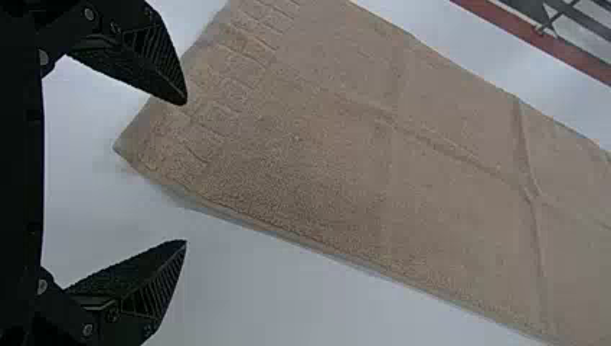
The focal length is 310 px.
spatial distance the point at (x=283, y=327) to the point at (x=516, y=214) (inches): 11.6
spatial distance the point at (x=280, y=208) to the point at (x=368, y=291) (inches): 3.7
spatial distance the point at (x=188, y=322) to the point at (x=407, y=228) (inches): 7.5
